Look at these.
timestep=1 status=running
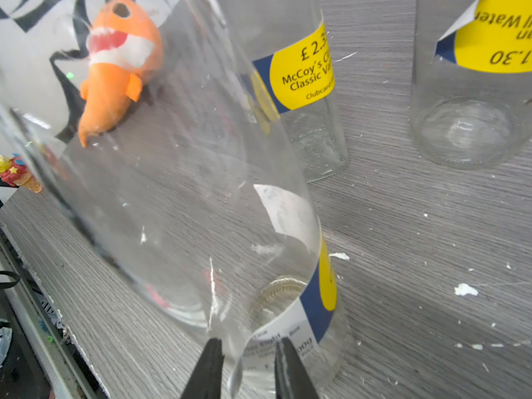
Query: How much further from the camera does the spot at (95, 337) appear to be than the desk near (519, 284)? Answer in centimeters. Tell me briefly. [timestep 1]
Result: 9.0 cm more distance.
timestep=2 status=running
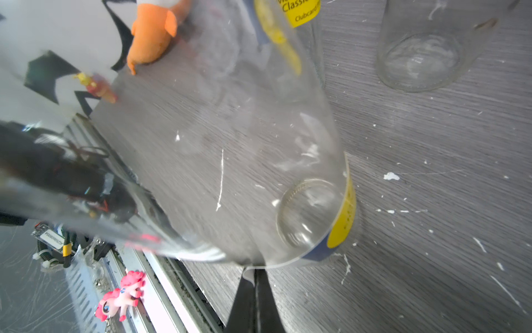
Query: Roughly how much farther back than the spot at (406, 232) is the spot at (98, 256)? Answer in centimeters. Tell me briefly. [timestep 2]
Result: Roughly 11.7 cm.
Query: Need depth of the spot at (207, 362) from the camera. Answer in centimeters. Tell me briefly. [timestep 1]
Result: The camera is 8.0 cm from the spot at (207, 362).
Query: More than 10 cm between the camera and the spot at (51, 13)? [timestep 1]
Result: No.
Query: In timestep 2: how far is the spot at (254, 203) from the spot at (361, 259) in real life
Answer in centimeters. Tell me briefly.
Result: 10.6 cm
